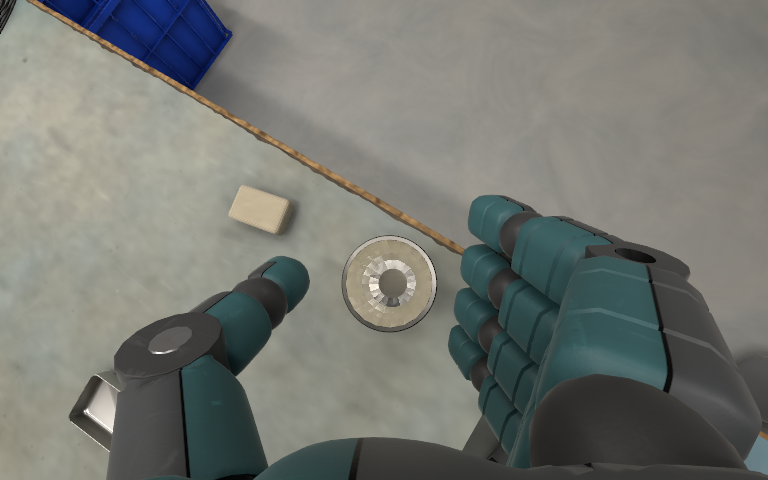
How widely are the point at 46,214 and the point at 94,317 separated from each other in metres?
0.174

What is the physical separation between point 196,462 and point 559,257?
0.381 ft

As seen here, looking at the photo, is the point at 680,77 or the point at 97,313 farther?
the point at 680,77

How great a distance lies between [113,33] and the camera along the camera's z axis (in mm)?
1010

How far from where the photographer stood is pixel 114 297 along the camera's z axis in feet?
1.256

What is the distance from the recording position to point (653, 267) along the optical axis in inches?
3.04

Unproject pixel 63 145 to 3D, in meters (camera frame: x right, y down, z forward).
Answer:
(-0.472, -0.139, 0.431)

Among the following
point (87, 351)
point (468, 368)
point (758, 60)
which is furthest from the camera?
point (758, 60)

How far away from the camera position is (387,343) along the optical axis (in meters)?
0.334

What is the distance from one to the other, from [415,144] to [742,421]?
1.207 meters

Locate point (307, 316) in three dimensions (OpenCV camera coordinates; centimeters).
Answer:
(-9.1, 9.1, 35.0)

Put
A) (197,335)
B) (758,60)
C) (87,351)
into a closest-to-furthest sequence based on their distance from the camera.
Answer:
(197,335) → (87,351) → (758,60)

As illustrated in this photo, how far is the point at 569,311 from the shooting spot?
0.064 m

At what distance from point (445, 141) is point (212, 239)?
0.991m

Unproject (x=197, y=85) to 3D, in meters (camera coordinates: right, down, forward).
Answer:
(-0.855, -0.708, 1.341)

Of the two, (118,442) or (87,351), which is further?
(87,351)

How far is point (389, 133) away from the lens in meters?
1.195

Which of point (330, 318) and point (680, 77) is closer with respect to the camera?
point (330, 318)

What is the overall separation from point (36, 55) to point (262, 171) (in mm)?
448

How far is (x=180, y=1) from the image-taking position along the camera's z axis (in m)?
1.129

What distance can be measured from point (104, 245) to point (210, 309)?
415 mm

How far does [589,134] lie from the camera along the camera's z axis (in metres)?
1.101

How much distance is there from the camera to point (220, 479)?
0.221 ft
